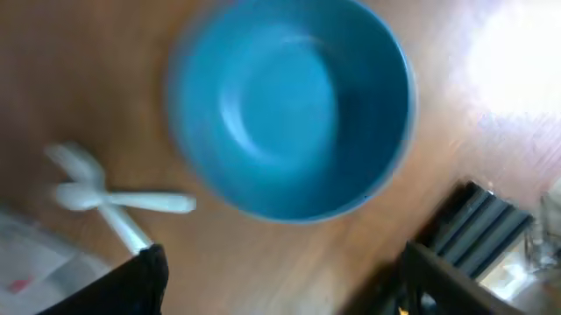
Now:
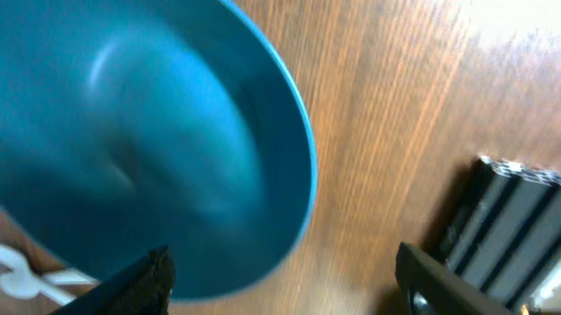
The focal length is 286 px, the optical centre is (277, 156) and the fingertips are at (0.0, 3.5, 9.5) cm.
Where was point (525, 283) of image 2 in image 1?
[483, 262]
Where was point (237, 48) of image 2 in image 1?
[362, 69]
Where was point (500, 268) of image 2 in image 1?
[469, 251]
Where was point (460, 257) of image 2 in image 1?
[446, 241]
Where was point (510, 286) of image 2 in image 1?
[471, 265]
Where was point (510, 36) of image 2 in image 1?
[508, 115]
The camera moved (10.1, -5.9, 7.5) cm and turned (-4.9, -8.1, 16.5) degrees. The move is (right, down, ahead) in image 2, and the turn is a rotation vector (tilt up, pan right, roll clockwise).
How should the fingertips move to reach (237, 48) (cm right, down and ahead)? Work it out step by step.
Same point in image 1: (362, 69)
Lens distortion: small
Corrected for the turn = (362, 69) rotated by (4.9, 8.1, -16.5) degrees = (376, 8)
Parallax in x = 376 - 237 = 139 px
Pixels from centre = 376 - 277 = 99 px
Depth = (focal length × move right - pixels from centre × move ahead) / parallax = (286 × 10.1 - 99 × 7.5) / 139 = (2888.6 - 742.5) / 139 = 2146.1 / 139 = 15.4 cm
Right of the camera = (x - centre x) × depth / focal length = (237 - 277) × 15.4 / 286 = -2.2 cm
Down from the camera = (y - centre y) × depth / focal length = (48 - 156) × 15.4 / 286 = -5.8 cm
From the fingertips = (right, down, depth) - fingertips = (-2.2, -5.8, 15.4) - (0.0, 3.5, 9.5) = (-2.2, -9.3, 5.9) cm
Between the fingers? no
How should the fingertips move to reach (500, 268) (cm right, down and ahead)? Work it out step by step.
Same point in image 1: (469, 251)
Lens distortion: small
Corrected for the turn = (469, 251) rotated by (4.9, 8.1, -16.5) degrees = (548, 165)
Parallax in y = 165 - 268 = -103 px
Pixels from centre = 165 - 156 = 9 px
Depth = (focal length × move down - pixels from centre × move ahead) / parallax = (286 × (-5.9) - 9 × 7.5) / (-103) = (-1687.4 - 67.5) / (-103) = -1754.9 / (-103) = 17.0 cm
Right of the camera ≈ 13.4 cm
Down from the camera ≈ 6.8 cm
From the fingertips = (right, down, depth) - fingertips = (13.4, 6.8, 17.0) - (0.0, 3.5, 9.5) = (13.4, 3.3, 7.5) cm
Between the fingers? no
